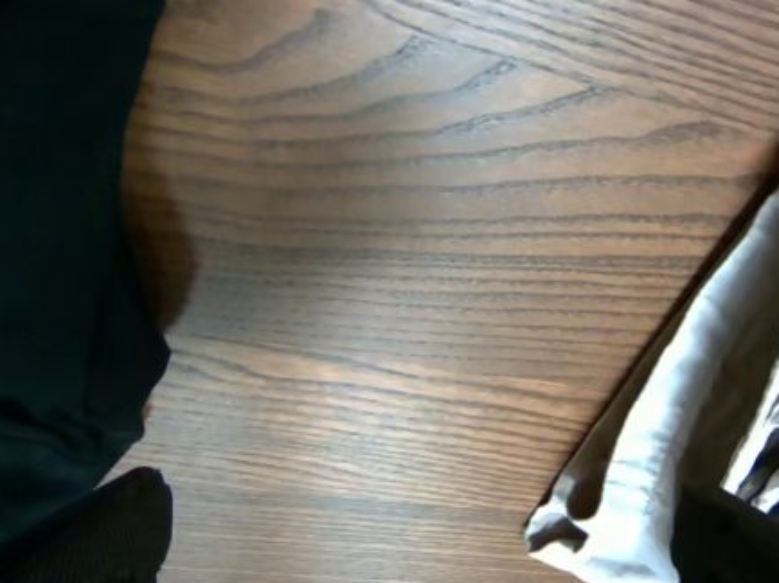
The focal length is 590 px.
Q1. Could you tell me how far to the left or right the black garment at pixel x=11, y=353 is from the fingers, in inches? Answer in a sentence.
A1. Laterally, the black garment at pixel x=11, y=353 lies away from the gripper tips by 4.9 inches left.

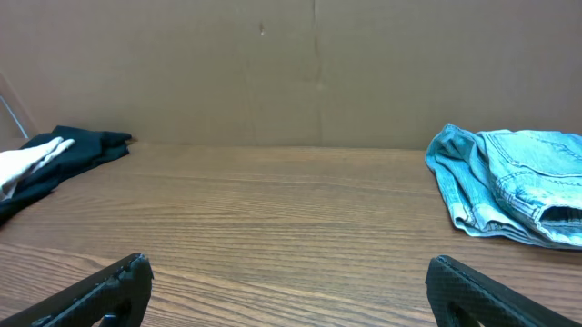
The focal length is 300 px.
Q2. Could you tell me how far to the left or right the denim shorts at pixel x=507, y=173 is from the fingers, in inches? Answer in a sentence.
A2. Laterally, the denim shorts at pixel x=507, y=173 lies away from the gripper tips by 11.1 inches right.

